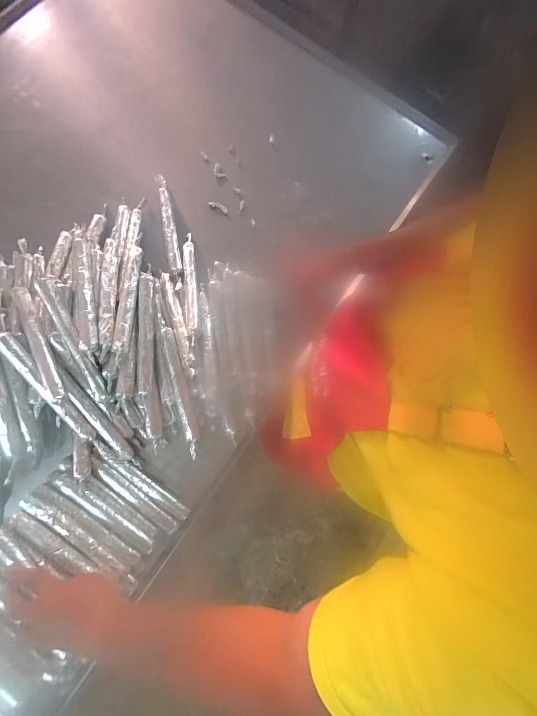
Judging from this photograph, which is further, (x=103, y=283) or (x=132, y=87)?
(x=132, y=87)

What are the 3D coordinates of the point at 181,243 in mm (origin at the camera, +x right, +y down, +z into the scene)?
(-194, -254, 714)

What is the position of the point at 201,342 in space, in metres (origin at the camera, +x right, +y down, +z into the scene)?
(-0.129, -0.029, 0.617)

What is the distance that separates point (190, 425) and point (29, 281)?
0.42 m

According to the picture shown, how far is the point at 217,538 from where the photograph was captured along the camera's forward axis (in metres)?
1.40

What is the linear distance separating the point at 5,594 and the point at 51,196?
0.75 meters

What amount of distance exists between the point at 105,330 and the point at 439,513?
563mm

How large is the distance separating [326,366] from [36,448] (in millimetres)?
551

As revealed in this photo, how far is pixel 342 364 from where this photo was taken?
38.4 centimetres

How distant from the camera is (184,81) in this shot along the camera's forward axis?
2.674 feet

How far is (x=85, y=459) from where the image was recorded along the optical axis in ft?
1.92

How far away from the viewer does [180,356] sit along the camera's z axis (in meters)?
0.61

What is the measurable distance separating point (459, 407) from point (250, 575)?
140.0cm

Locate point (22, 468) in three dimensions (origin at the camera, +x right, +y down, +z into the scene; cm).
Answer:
(-46.5, 20.9, 60.5)

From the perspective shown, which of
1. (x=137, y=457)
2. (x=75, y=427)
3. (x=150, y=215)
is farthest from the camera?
(x=150, y=215)

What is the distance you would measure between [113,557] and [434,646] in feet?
1.72

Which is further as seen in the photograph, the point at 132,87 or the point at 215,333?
the point at 132,87

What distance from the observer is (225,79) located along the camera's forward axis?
0.81m

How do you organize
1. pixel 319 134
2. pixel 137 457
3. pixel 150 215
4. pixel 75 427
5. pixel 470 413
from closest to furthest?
pixel 470 413 < pixel 75 427 < pixel 137 457 < pixel 150 215 < pixel 319 134

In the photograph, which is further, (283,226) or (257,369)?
(283,226)

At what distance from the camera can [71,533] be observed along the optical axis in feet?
1.76

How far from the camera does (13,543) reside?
1.645 feet

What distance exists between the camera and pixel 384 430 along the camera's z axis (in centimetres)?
30.4
